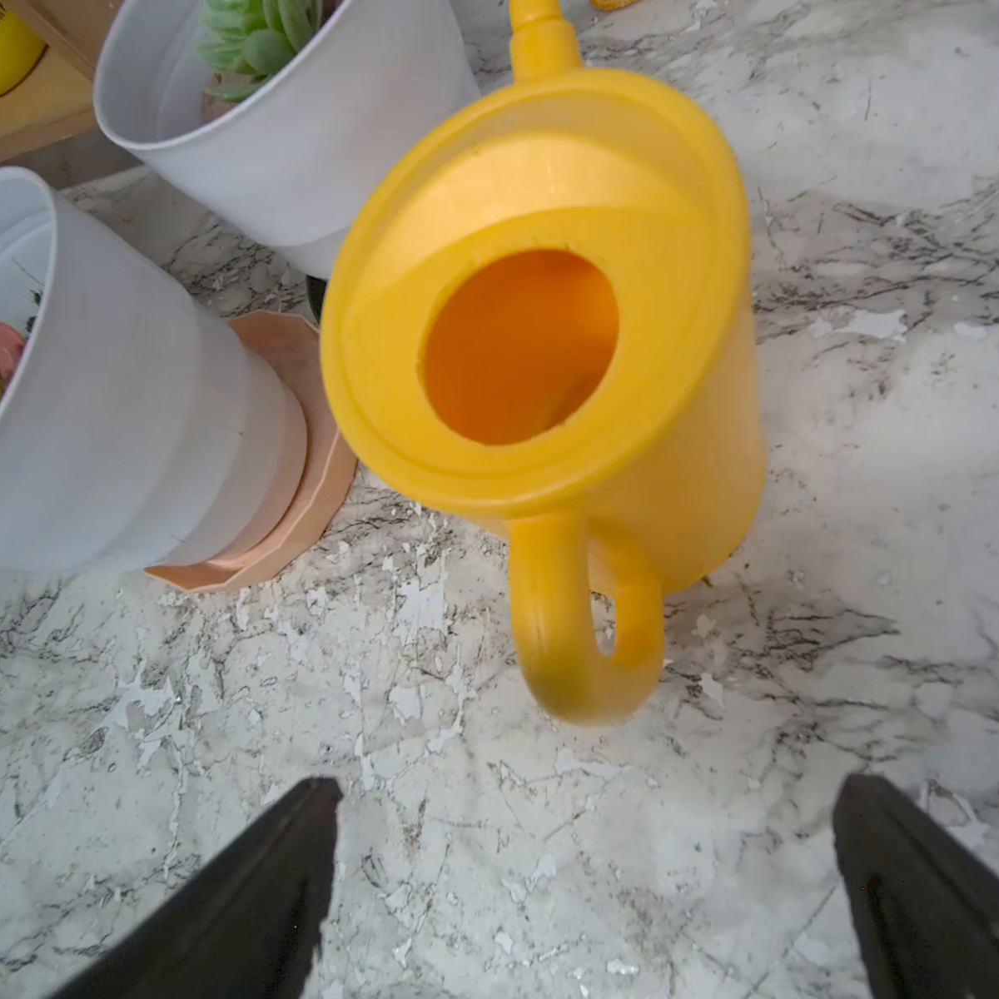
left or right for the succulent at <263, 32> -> Left.
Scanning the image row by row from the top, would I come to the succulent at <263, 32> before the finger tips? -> Yes.
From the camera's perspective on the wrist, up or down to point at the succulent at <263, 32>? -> Up.
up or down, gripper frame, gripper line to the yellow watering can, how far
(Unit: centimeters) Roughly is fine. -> Up 5 cm.
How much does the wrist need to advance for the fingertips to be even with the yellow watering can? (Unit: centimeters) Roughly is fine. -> 3 cm.
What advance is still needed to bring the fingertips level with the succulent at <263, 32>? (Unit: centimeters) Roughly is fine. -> 17 cm.
